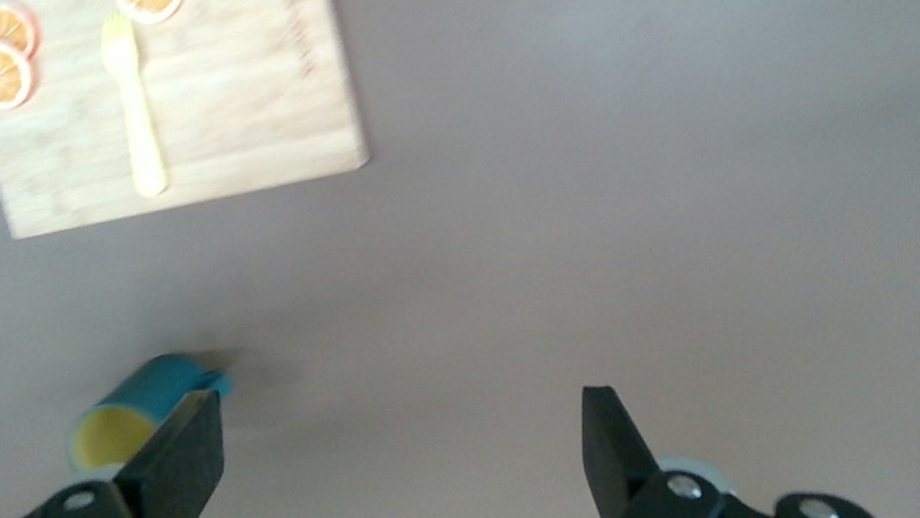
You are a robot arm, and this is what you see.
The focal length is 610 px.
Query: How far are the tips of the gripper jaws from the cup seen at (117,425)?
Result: 444 mm
